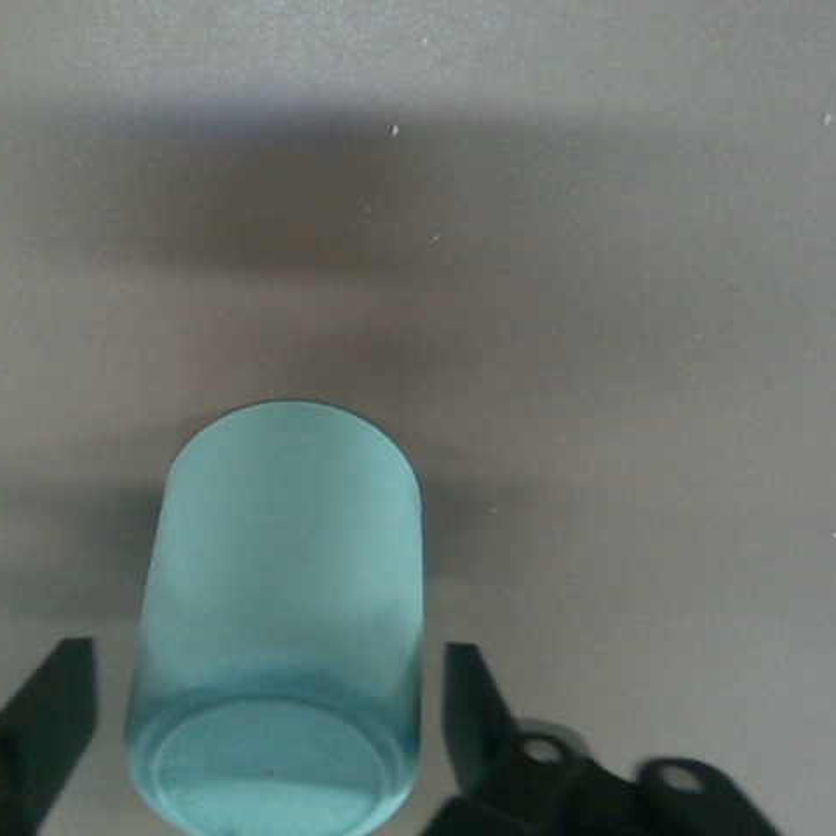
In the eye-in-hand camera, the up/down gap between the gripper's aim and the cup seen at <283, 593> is 3 cm up.
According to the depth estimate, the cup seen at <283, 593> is 13 cm from the camera.
